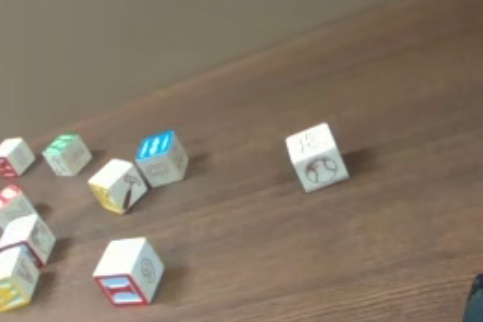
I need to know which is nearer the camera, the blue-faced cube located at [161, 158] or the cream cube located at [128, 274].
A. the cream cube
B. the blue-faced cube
A
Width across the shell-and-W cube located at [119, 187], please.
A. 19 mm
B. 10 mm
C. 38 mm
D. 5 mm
C
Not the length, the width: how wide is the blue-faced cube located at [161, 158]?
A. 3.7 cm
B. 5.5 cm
A
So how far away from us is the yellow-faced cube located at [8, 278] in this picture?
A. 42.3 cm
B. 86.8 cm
A
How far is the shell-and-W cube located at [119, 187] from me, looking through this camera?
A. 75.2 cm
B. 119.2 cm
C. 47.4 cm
C
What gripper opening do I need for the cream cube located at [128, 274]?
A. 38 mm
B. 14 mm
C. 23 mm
A
